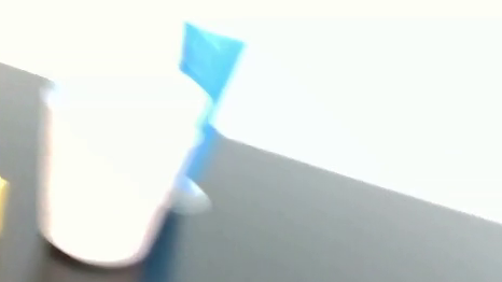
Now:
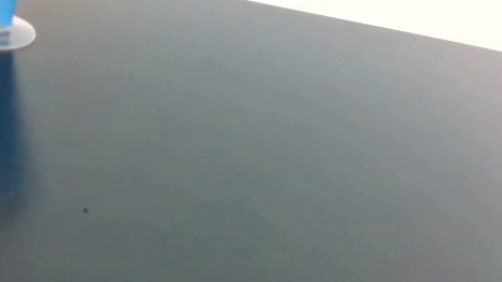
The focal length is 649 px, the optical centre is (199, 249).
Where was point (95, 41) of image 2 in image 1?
[254, 212]
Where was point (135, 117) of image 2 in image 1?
out of view
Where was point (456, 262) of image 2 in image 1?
out of view
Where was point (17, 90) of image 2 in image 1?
[186, 248]
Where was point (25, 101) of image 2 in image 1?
[191, 259]
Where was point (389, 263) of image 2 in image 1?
out of view
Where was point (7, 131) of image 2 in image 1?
out of view
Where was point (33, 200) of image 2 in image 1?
out of view
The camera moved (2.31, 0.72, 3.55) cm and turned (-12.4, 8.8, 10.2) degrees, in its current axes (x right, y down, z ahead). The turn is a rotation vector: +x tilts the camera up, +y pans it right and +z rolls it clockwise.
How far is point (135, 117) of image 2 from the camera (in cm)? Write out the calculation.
Same point in image 1: out of view, so can't triangulate
Estimated depth ~ 39.0 cm
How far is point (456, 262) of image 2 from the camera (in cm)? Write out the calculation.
Same point in image 1: out of view, so can't triangulate
Estimated depth ~ 35.2 cm
